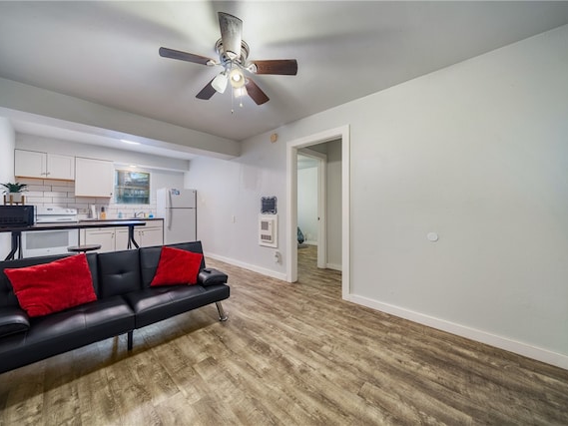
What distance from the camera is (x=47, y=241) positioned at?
144 inches

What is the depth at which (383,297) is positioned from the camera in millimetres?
2588

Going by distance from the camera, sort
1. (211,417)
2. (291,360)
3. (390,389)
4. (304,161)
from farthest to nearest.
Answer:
(304,161) → (291,360) → (390,389) → (211,417)

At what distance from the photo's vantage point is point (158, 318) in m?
1.82

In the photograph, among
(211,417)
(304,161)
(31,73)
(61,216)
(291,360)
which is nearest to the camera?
(211,417)

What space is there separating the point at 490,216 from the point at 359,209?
1175 millimetres

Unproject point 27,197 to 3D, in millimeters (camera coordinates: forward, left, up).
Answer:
(4162, 5015, 313)

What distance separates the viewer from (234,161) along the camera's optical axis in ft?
15.0

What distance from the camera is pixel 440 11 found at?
1.54 m

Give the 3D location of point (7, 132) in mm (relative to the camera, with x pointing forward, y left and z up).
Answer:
(3220, 4192, 1225)

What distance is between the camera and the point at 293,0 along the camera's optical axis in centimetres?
143

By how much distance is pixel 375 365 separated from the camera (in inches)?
66.9

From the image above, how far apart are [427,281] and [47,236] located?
5666mm

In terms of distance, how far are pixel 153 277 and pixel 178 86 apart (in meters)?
2.08

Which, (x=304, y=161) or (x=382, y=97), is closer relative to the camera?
(x=382, y=97)

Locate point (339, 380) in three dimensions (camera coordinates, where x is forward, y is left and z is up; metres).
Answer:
(1.55, -0.39, -1.17)

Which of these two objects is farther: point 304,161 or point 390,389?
point 304,161

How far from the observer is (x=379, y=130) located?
8.51ft

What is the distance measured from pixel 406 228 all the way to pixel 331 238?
6.73 feet

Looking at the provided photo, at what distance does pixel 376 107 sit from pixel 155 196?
571cm

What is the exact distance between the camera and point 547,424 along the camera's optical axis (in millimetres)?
1266

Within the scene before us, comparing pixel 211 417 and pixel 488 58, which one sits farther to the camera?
pixel 488 58

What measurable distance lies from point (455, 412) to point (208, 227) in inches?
200
